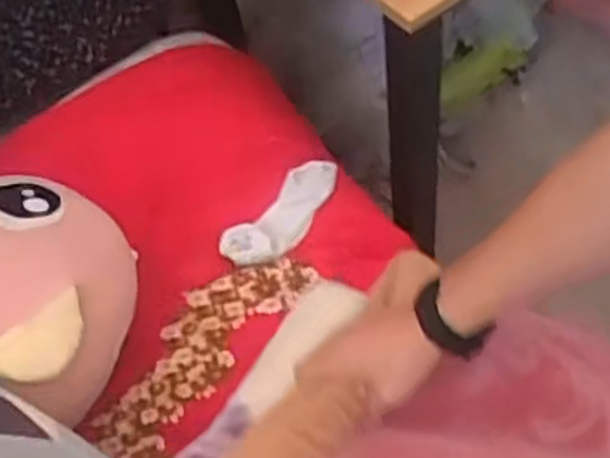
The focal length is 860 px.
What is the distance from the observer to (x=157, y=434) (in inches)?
34.25

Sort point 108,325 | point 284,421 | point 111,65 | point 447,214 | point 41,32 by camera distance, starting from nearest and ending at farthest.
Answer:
point 284,421 < point 108,325 < point 41,32 < point 111,65 < point 447,214

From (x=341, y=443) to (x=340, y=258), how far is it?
348 millimetres

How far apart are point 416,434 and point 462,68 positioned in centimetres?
112.8

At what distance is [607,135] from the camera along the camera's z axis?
0.55 metres

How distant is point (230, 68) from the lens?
1260 mm

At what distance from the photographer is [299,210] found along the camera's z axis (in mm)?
1007

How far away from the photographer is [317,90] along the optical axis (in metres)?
1.62

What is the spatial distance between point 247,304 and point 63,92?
0.36m

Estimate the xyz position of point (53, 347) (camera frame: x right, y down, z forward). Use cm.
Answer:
(-22.0, 10.4, 75.6)

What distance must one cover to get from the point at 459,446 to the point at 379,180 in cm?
113.5

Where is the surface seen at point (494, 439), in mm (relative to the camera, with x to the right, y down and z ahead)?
(155, 172, 695)

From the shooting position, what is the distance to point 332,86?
1.63 m

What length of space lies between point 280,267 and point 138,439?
245mm

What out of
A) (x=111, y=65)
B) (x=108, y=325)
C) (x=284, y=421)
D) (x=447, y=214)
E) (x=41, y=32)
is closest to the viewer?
(x=284, y=421)

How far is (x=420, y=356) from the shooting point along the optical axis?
0.72 meters

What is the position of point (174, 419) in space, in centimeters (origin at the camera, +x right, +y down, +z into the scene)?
(-13.4, 19.6, 87.9)

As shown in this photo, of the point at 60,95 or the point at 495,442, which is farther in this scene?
the point at 60,95

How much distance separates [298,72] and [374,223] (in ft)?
2.19

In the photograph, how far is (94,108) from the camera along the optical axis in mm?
1105

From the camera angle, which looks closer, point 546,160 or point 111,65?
point 111,65

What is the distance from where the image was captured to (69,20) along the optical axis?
1.01m

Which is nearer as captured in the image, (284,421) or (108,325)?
(284,421)
